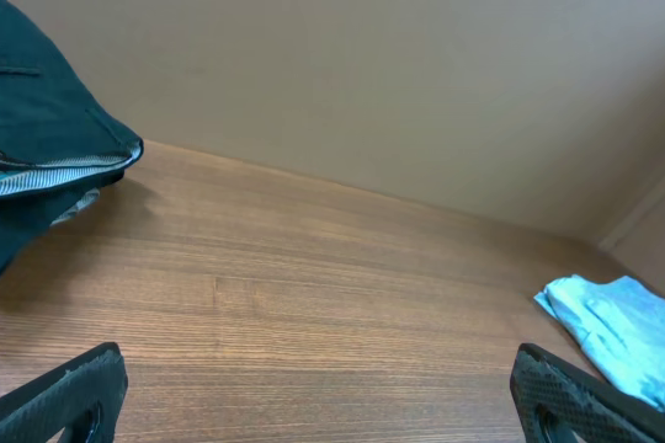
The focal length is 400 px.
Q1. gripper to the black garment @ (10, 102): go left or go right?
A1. left

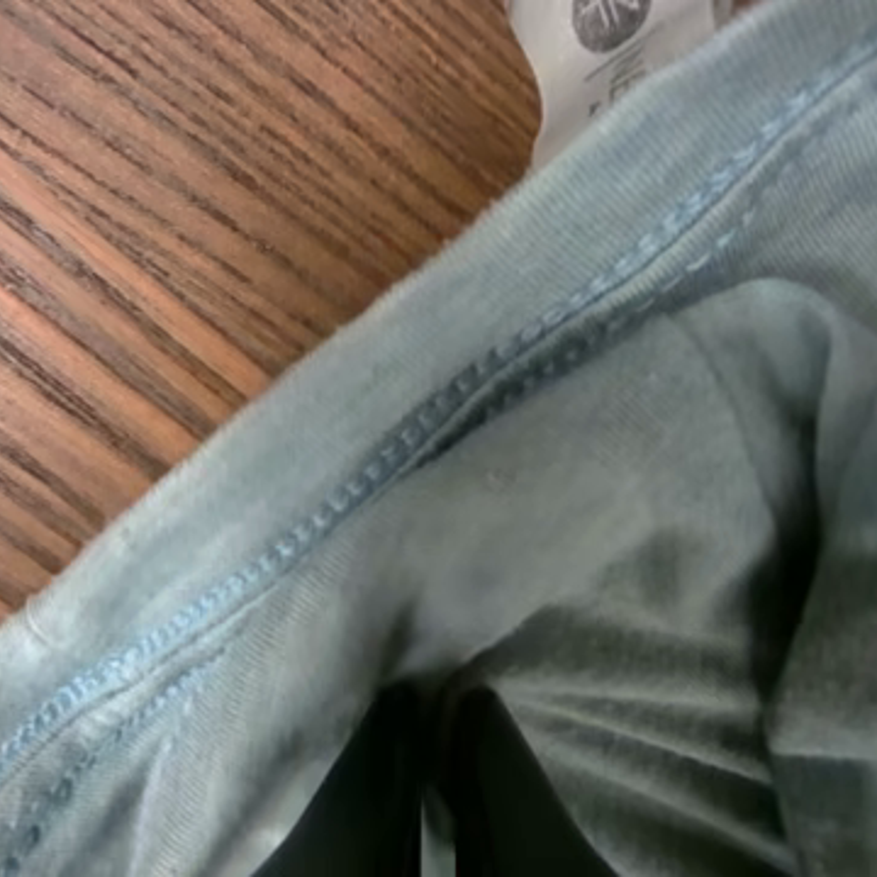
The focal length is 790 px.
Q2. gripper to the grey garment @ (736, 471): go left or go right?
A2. right

